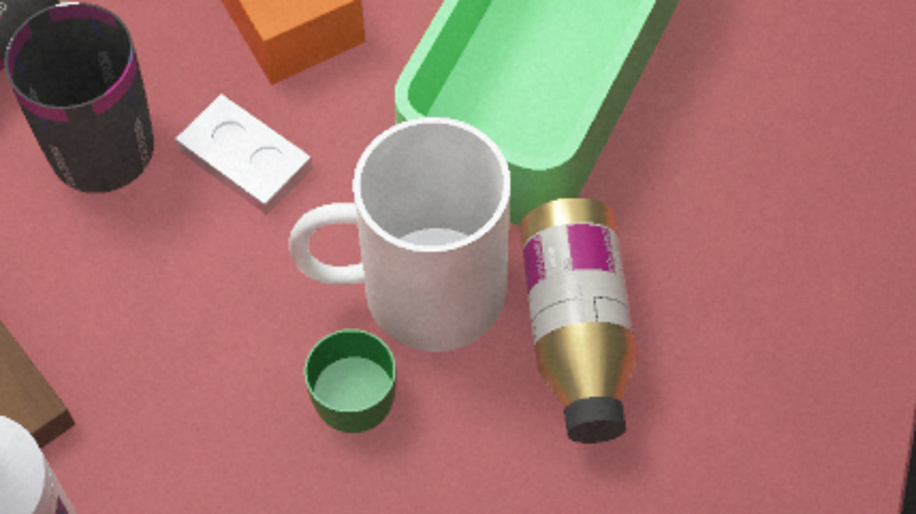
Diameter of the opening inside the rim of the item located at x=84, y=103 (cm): 6.7
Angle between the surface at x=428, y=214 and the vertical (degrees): 0
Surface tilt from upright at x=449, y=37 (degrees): 1
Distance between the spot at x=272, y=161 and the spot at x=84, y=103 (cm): 12.5
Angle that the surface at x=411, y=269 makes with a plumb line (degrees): 0
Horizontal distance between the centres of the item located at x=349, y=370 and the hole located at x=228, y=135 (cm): 17.5
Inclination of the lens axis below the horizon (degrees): 61
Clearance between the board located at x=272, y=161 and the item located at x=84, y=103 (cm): 1.3
